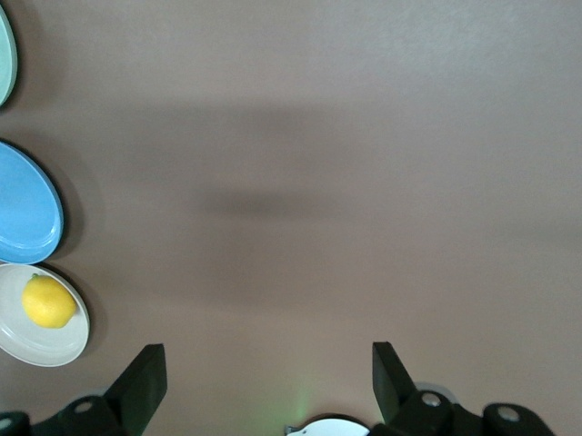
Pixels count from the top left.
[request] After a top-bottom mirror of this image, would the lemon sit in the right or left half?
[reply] left
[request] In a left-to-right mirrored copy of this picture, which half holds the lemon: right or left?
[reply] right
